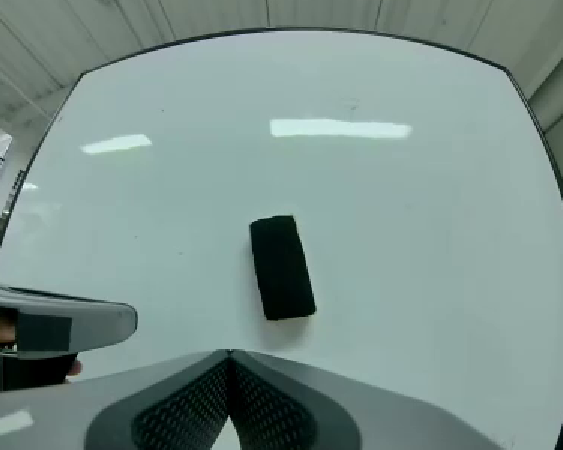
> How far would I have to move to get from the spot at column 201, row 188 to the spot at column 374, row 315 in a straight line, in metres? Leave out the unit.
0.267
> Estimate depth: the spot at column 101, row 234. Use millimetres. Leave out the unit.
279
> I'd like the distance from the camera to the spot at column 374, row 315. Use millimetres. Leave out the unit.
236
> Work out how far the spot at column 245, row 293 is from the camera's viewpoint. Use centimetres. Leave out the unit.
24.9
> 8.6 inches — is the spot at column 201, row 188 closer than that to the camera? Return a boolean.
False
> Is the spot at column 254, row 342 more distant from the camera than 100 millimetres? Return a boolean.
True
